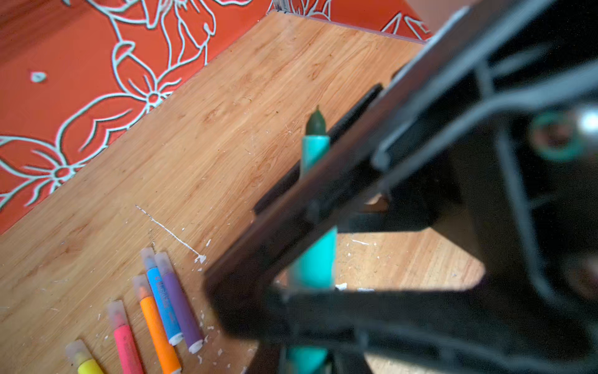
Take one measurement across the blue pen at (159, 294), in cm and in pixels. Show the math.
Actual span ≈ 13.5 cm
Opposite edges: (144, 248), (177, 343)
Span in pixels = √((177 − 144)² + (343 − 248)²) = 101 px
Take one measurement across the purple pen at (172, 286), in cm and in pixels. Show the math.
Actual span ≈ 13.5 cm
Opposite edges: (158, 253), (199, 349)
Span in pixels = √((199 − 158)² + (349 − 253)²) = 104 px
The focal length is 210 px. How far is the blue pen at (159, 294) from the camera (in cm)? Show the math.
Depth = focal length × actual span / span in pixels = 210 × 13.5 / 101 = 28.1 cm
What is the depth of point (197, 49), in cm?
53.6
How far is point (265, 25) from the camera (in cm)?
58.0
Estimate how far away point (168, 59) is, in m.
0.500
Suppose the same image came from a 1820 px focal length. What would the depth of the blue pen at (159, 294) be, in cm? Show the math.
Depth = focal length × actual span / span in pixels = 1820 × 13.5 / 101 = 243.3 cm
